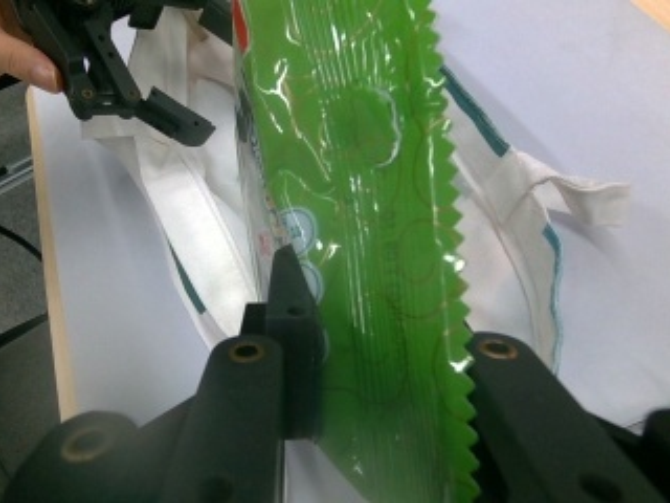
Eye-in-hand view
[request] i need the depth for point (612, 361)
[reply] 268mm.
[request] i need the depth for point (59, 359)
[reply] 322mm.
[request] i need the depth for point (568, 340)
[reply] 276mm.
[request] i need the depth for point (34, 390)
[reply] 383mm.
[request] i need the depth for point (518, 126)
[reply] 339mm.
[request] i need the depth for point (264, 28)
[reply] 93mm.
